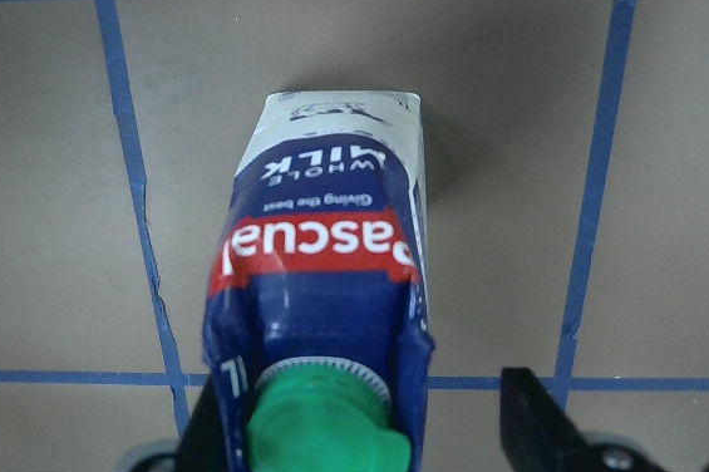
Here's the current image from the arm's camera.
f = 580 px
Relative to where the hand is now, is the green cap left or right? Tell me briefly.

Left, I think.

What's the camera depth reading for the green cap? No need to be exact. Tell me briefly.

12 cm, roughly.

